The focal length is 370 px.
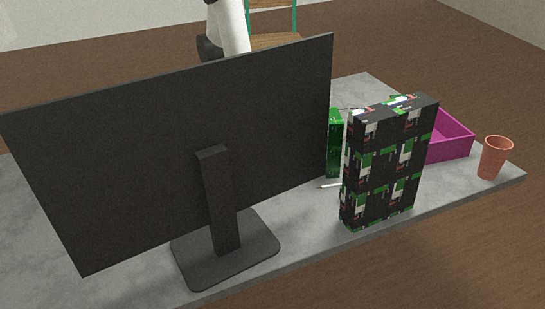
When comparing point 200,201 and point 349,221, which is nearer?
point 200,201

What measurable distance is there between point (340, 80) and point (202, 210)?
3.229ft

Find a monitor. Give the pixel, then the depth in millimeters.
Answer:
(175, 158), 652 millimeters

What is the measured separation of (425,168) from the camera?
41.02 inches

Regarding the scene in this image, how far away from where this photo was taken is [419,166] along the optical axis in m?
0.833

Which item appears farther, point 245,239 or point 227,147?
point 245,239

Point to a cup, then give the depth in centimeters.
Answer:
(493, 156), 93.8 centimeters

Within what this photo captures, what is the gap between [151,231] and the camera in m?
0.708

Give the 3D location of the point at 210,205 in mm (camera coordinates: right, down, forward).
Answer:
(-121, 100, 716)

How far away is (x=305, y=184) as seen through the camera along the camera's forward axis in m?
1.007

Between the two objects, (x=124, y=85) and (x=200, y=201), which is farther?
(x=200, y=201)

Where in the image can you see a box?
[334,143]

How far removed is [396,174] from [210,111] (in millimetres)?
432

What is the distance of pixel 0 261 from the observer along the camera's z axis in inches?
32.85

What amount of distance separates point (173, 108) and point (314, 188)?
50.5 cm

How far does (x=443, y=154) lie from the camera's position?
3.429ft

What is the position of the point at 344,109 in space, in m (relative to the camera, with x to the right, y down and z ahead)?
(0.261, -0.162, 1.329)

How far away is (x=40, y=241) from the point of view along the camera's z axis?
88.0 centimetres

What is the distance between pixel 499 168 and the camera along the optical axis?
96.0 cm

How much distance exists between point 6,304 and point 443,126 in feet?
3.992
